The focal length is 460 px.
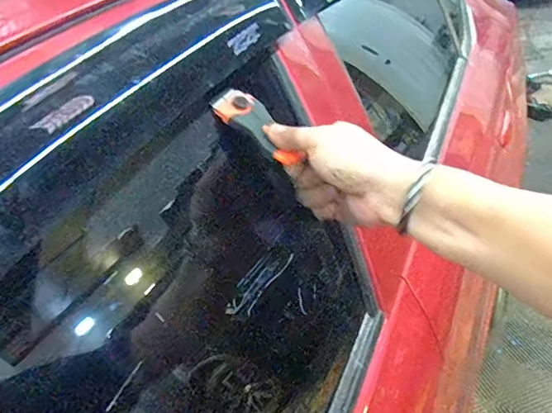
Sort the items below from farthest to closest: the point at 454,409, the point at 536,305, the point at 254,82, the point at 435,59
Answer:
the point at 435,59, the point at 454,409, the point at 254,82, the point at 536,305

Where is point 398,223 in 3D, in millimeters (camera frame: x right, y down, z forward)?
(100, 14, 378)

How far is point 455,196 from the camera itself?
36.0cm

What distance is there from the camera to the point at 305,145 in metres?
0.40

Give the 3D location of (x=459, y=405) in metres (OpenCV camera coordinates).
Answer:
(0.624, 0.677, 1.577)

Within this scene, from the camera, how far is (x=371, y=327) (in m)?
0.55

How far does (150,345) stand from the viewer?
1.744ft

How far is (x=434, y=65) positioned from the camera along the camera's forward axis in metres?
2.64

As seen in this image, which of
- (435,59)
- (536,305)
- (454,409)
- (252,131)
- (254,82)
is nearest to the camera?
(536,305)

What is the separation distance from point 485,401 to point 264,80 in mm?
1531

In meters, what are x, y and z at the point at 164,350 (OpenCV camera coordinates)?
(-0.129, 0.166, 0.535)

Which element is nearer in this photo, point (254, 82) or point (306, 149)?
point (306, 149)

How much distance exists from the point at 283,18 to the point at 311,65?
6.6cm

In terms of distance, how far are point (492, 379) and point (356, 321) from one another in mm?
1345

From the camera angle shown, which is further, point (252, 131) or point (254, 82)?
point (254, 82)

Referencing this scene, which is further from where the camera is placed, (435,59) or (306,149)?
(435,59)

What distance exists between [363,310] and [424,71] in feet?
8.07

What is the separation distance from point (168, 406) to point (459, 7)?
121.0cm

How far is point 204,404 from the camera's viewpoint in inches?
20.65

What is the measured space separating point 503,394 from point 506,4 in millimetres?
1491

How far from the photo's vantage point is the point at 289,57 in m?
0.52

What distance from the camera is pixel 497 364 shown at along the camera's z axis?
1.66 m

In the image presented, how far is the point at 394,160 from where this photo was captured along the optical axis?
38.6 cm
